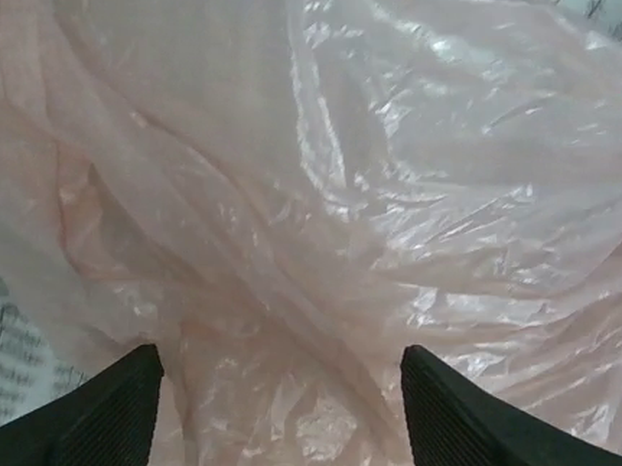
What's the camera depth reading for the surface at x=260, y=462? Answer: 18.5 cm
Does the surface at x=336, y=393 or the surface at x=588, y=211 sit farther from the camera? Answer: the surface at x=588, y=211
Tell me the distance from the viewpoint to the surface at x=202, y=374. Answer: 17.3 cm
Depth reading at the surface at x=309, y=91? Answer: 17.1 cm
